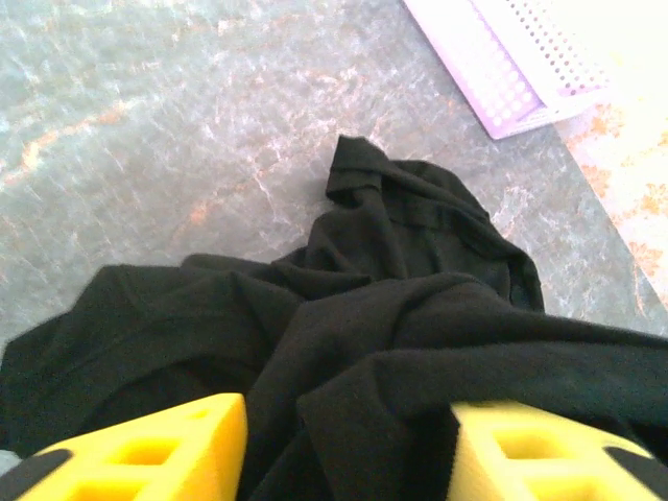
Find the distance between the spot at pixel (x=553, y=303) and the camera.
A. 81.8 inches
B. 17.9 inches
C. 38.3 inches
B

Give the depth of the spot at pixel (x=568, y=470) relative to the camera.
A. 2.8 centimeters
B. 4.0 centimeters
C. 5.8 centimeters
C

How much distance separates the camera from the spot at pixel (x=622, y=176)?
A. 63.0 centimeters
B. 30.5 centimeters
A

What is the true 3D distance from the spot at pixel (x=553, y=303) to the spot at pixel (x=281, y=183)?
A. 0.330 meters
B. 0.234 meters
A

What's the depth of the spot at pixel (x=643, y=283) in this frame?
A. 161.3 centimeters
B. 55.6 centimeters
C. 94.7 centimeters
B

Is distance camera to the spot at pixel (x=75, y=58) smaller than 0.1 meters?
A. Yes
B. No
B

